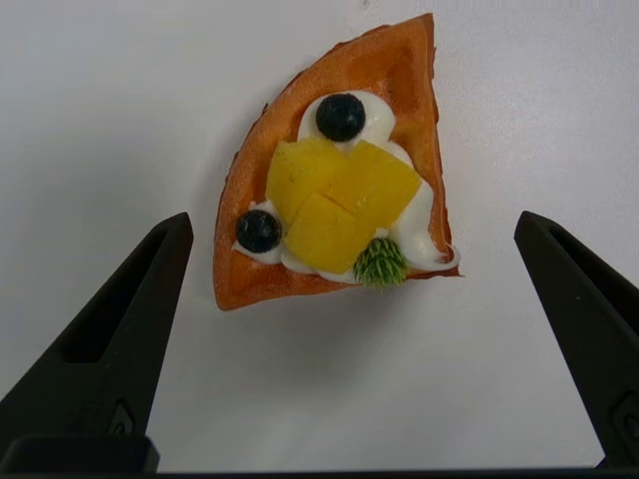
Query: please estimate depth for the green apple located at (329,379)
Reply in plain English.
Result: I'd need a view that shows the green apple, and this one doesn't.
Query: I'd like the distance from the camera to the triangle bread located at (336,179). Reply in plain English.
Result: Judging by eye, the triangle bread located at (336,179) is 0.114 meters from the camera.
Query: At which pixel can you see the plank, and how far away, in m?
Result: I can't tell, because I don't see any plank.
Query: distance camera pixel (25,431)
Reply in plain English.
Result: The estimated depth of pixel (25,431) from the camera is 0.062 meters.
